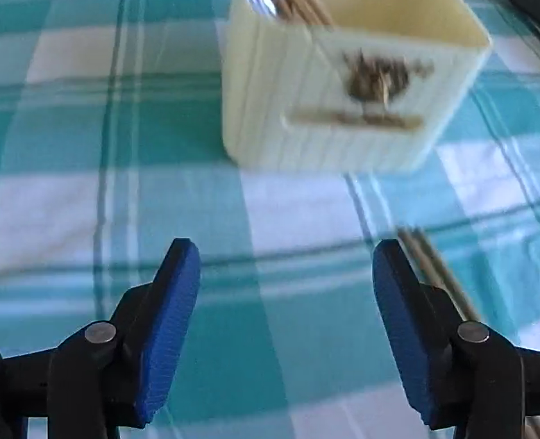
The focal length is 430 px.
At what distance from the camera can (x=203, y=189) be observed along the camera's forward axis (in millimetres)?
290

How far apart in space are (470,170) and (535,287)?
0.117 meters

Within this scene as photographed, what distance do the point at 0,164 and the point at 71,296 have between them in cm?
11.9

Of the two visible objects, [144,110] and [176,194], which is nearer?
[176,194]

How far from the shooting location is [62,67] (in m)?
0.326

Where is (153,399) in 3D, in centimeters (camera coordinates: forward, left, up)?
(7.7, 2.3, -3.6)

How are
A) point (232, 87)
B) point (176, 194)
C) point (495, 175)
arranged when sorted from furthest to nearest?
point (495, 175) > point (176, 194) > point (232, 87)

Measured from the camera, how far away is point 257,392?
22.9cm

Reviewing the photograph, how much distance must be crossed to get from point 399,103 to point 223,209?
0.134m

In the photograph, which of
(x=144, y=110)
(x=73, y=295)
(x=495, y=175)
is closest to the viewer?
(x=73, y=295)

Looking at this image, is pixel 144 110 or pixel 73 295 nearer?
pixel 73 295

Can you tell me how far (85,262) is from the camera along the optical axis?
0.248m

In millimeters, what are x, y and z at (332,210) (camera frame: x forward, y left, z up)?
(299, -43, 6)

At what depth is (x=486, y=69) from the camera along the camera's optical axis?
0.431 metres

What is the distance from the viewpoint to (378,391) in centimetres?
23.8

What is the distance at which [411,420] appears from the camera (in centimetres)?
22.9

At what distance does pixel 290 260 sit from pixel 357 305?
0.051 metres

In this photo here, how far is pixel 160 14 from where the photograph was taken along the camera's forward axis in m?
0.384

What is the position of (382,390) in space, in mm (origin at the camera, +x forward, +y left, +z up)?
(239, -66, -105)

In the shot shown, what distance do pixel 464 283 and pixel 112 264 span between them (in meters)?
0.237

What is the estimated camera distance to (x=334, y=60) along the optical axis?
0.220m

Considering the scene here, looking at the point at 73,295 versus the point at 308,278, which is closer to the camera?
the point at 73,295

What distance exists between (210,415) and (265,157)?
0.171 m
